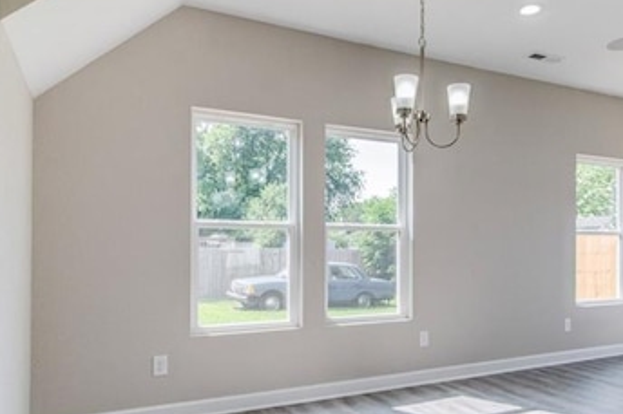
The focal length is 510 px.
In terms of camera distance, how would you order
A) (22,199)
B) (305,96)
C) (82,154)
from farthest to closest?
1. (305,96)
2. (82,154)
3. (22,199)

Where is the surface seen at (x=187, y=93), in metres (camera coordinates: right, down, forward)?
(-0.85, -0.77, 3.76)

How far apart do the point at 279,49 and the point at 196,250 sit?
5.42ft

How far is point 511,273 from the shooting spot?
4844 millimetres

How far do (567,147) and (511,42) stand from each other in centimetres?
166

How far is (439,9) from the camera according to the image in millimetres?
3734

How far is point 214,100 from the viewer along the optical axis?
383 cm

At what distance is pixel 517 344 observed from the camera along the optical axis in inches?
189

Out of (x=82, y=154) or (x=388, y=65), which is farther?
(x=388, y=65)

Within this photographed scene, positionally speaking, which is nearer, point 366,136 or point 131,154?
point 131,154

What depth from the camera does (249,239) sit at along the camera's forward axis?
3.89 m

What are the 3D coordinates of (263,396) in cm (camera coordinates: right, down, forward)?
(-35, 143, 374)

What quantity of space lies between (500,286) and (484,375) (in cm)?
86

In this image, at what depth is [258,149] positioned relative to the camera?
400 centimetres

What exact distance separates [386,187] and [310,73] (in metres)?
1.13

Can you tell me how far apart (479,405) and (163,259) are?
2548 millimetres

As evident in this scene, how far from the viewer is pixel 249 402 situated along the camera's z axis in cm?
369

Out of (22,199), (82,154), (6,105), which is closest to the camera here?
(6,105)

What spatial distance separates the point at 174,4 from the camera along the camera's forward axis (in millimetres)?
3640

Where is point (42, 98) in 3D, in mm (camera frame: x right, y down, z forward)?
(-1636, -643, 3380)

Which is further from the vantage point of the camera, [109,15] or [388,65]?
[388,65]

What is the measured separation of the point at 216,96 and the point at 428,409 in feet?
9.04

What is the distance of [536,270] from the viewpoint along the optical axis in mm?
4984
